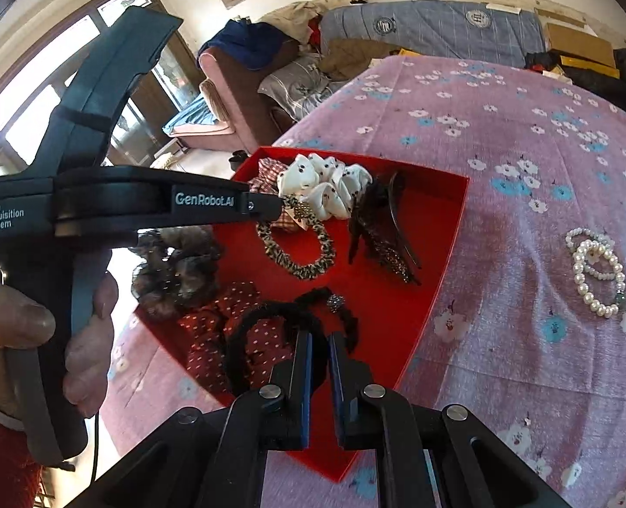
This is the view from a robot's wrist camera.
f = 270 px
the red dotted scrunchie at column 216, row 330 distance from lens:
0.19m
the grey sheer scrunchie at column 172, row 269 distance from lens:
0.21m
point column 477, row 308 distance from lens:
0.16m
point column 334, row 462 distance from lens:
0.13m
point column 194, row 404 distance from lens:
0.19m
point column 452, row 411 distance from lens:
0.06m
